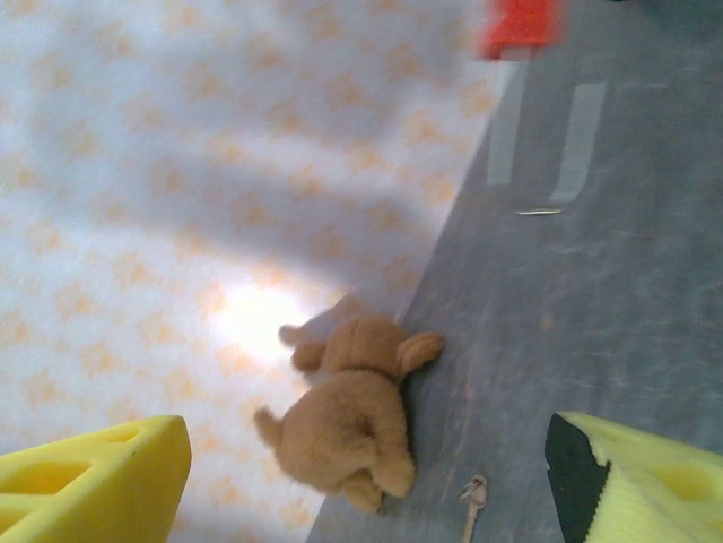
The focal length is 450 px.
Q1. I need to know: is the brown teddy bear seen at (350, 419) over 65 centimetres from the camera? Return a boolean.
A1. false

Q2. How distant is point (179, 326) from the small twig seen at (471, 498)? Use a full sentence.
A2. The distance separating the small twig seen at (471, 498) and point (179, 326) is roughly 48.2 centimetres.

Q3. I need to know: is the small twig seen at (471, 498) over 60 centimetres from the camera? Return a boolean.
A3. false

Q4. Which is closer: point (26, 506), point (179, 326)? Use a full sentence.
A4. The nearer to the camera, of point (26, 506) and point (179, 326), is point (26, 506).

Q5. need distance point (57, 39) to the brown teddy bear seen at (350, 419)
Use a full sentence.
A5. The 3D distance between point (57, 39) and the brown teddy bear seen at (350, 419) comes to 62.4 centimetres.

